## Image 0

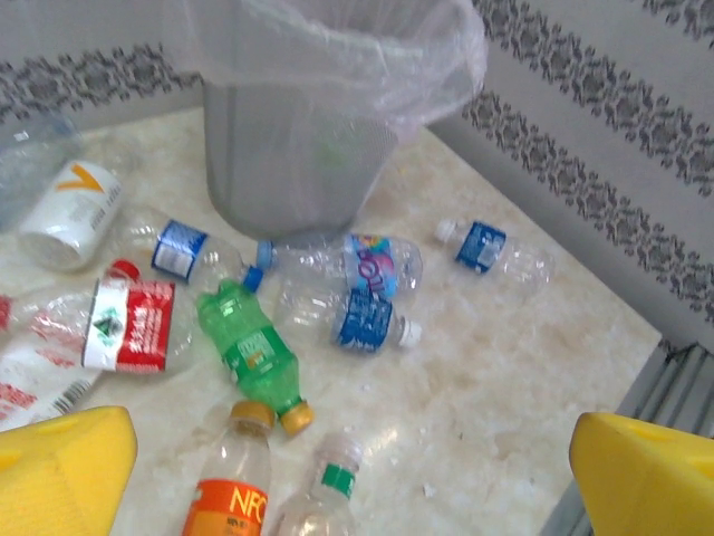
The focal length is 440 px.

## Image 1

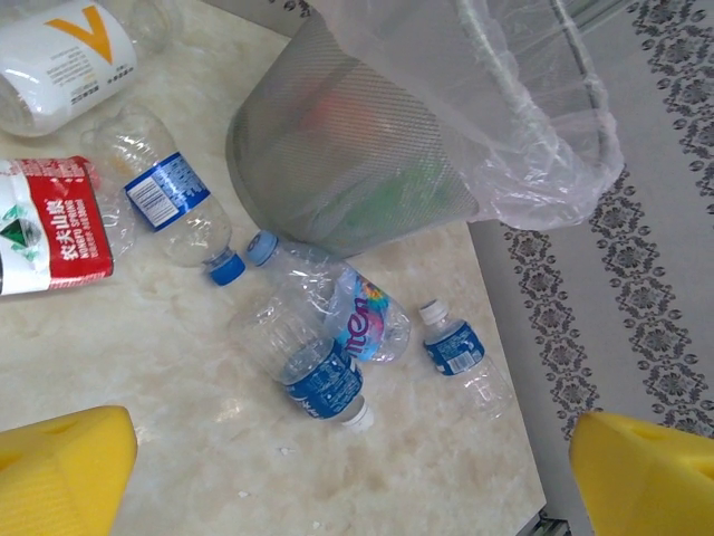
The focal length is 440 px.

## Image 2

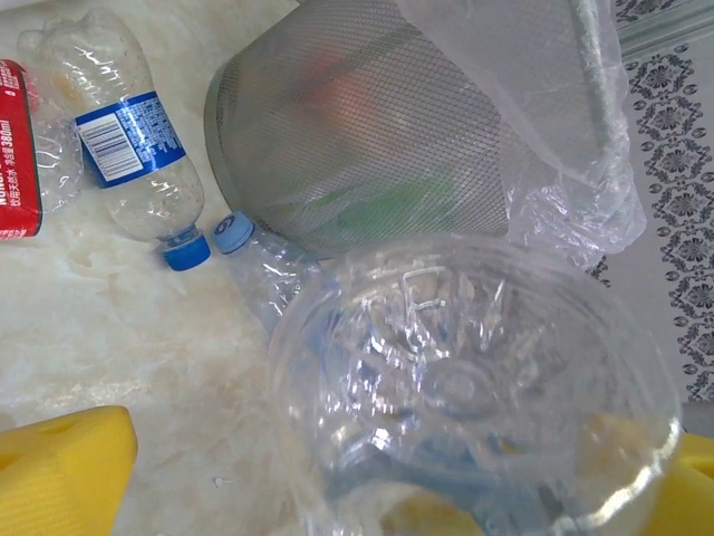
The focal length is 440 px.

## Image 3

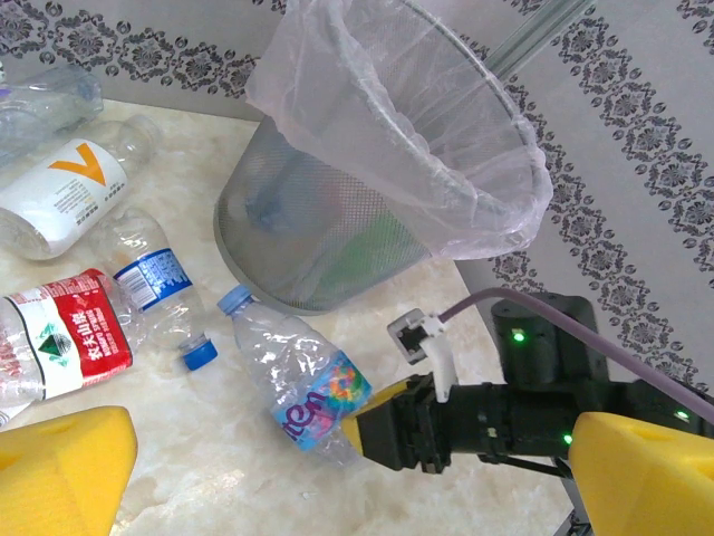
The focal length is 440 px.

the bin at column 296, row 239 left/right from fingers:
55 mm to the left
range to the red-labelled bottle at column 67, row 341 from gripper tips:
309 mm
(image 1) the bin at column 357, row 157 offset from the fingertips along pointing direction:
275 mm
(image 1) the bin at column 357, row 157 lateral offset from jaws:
3 mm to the right
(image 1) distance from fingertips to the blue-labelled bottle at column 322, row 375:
288 mm
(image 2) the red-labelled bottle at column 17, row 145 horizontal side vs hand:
left
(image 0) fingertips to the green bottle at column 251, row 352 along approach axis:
256 mm
